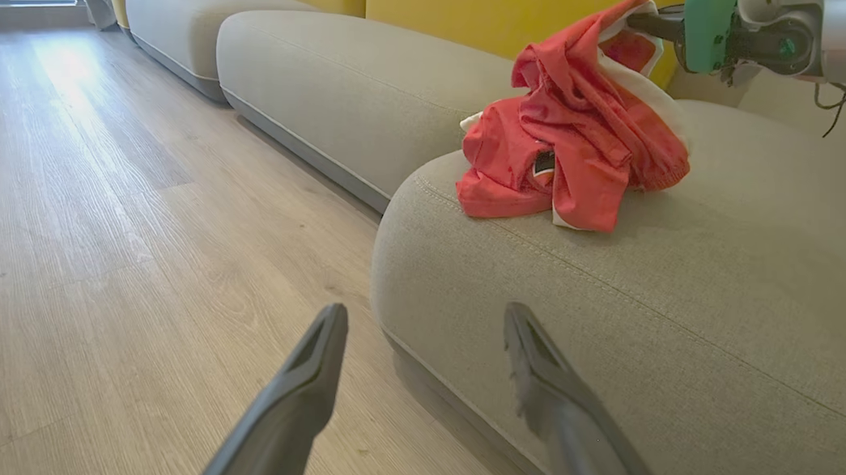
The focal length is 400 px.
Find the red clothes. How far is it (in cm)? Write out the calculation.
Pixel: (567, 134)
Edge pixels: (540, 43), (586, 230)
Size in the image = √((586 - 540)² + (230 - 43)²) = 193 px
Actual size ≈ 17.2 cm
Distance from the camera = focal length · actual size / size in the image = 400 · 17.2 / 193 = 35.6 cm
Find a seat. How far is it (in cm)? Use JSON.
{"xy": [730, 296], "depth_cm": 31.9}
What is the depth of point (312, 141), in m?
1.05
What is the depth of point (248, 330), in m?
0.68
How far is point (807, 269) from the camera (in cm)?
34.0
